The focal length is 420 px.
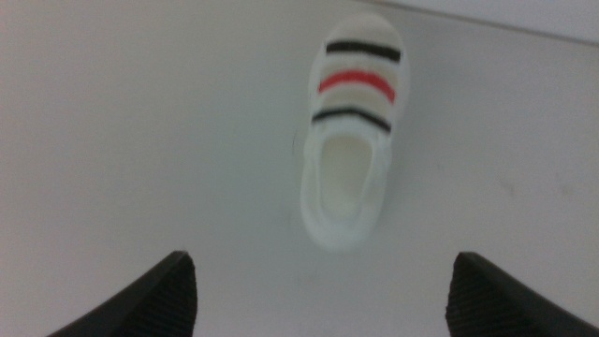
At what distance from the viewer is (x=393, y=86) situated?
9.93 inches

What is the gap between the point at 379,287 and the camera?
25.5cm

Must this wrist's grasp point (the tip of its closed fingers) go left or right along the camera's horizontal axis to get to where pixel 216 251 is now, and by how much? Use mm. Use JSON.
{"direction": "left", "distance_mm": 59}

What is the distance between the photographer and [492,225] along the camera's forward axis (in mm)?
252

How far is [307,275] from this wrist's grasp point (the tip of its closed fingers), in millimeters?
146

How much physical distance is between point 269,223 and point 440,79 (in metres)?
0.139

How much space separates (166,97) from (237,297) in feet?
0.446

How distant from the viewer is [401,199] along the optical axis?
25.8 centimetres

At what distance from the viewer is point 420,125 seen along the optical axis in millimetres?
261

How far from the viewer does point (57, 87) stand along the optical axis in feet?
0.938

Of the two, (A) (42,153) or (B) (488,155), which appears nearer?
(B) (488,155)

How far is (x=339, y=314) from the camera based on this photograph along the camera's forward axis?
0.256 metres

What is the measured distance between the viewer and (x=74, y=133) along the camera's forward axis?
0.926ft

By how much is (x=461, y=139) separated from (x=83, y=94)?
246 mm

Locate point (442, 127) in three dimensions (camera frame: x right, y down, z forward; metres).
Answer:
(0.087, -0.024, 0.260)

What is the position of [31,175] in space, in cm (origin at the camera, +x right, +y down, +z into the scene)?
(-17.9, 0.5, 28.3)

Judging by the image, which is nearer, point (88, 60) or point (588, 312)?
point (588, 312)

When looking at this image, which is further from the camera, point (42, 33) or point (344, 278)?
point (42, 33)

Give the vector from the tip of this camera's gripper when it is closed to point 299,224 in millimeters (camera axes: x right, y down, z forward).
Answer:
(-6, 4, 145)

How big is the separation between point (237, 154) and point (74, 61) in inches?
5.07

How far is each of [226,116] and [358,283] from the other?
13.4cm

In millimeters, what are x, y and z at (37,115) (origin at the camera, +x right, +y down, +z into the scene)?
(-176, -35, 286)

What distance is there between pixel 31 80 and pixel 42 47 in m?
0.024

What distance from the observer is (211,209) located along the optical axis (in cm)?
27.1

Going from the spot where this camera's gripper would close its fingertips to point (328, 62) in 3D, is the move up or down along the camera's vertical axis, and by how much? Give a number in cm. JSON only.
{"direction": "up", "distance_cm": 9.4}
